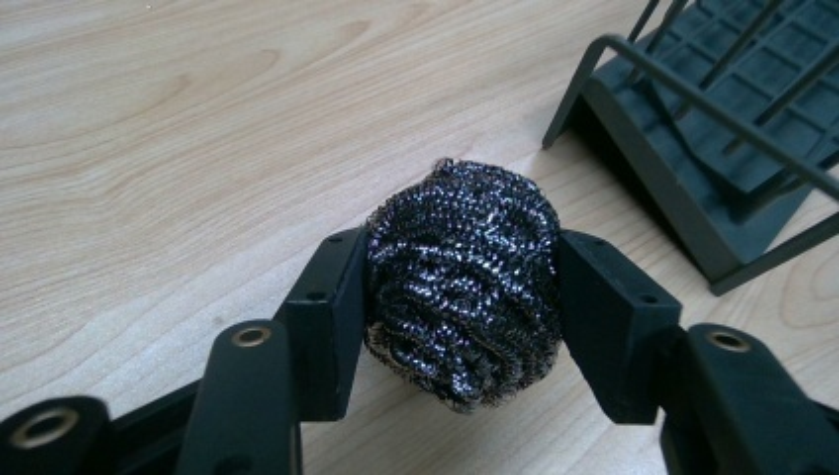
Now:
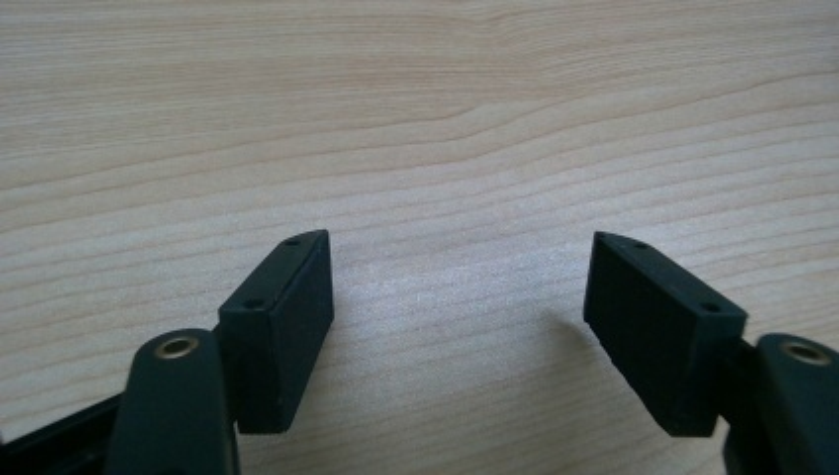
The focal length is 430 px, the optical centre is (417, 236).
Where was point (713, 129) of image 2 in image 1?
hidden
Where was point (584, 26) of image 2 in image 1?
[217, 170]
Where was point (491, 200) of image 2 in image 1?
hidden
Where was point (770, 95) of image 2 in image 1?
hidden
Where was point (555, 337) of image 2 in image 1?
out of view
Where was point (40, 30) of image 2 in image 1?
out of view
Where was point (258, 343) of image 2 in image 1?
on the gripper
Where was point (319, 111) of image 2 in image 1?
out of view
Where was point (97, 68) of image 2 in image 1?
out of view
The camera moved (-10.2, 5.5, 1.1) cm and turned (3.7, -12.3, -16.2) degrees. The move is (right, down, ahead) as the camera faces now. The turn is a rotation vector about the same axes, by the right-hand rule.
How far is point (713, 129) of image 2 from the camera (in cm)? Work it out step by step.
In image 1: hidden, so can't triangulate
Estimated depth: about 15.0 cm
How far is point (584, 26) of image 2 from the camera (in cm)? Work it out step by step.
In image 1: (217, 170)
Lens distortion: small
Corrected for the turn = (217, 170) rotated by (-3.7, 12.3, 16.2) degrees = (341, 165)
Parallax in x = 341 - 584 = -243 px
Pixels from centre = 341 - 417 = -76 px
Depth = (focal length * move right - pixels from centre * move ahead) / parallax = (430 * (-10.2) - (-76) * 1.1) / (-243) = (-4386 - (-83.6)) / (-243) = -4302.4 / (-243) = 17.7 cm
